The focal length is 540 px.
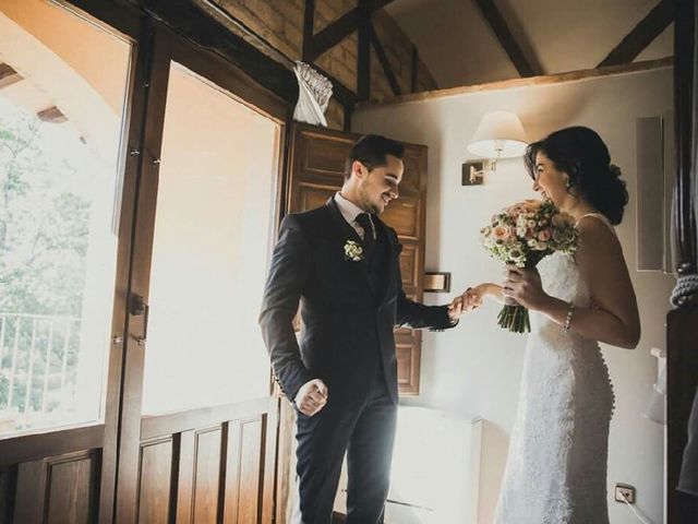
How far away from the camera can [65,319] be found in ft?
7.27

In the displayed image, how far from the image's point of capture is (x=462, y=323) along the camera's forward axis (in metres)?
3.22

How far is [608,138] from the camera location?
2.96 m

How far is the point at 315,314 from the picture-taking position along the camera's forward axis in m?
1.80

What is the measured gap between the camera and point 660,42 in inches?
137

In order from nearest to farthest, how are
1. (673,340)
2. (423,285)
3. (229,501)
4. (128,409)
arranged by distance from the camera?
(673,340)
(128,409)
(229,501)
(423,285)

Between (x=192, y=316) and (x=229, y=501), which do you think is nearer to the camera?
(x=229, y=501)

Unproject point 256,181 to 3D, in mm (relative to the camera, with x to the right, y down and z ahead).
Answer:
(-526, -458, 3084)

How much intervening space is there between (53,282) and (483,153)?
7.66ft

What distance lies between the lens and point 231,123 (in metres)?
3.35

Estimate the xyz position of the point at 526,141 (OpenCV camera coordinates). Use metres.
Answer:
(1.00, -0.68, 3.06)

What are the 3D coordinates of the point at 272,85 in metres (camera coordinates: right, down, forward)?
(-0.40, -0.92, 2.82)

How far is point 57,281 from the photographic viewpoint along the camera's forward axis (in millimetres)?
2121

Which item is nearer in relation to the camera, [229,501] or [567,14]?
[229,501]

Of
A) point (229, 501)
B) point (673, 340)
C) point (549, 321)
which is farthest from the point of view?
point (229, 501)

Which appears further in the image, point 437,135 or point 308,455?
point 437,135

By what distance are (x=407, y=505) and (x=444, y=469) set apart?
0.95 ft

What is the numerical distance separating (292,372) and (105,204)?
3.61 ft

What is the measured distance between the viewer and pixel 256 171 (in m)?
3.09

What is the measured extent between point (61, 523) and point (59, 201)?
1.20 m

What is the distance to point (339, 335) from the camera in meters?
1.78

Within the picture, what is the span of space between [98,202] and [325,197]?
122 centimetres

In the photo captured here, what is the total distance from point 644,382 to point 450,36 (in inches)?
117
